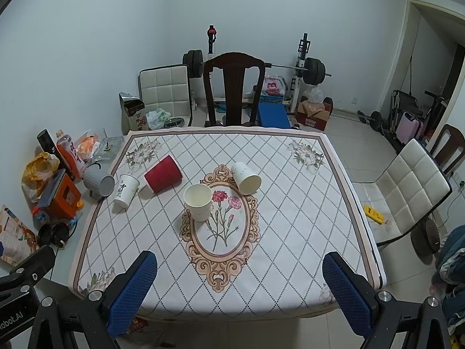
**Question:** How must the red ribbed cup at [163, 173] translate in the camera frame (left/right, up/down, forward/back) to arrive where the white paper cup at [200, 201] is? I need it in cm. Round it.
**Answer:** 13 cm to the right, 8 cm down, 8 cm back.

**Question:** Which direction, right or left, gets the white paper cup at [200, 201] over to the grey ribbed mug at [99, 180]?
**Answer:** Left.

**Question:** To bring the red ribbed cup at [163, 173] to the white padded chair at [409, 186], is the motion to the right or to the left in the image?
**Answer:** Right.

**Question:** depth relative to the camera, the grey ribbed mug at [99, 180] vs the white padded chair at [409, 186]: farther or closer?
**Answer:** Closer.

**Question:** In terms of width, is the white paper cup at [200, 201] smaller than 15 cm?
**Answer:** Yes.

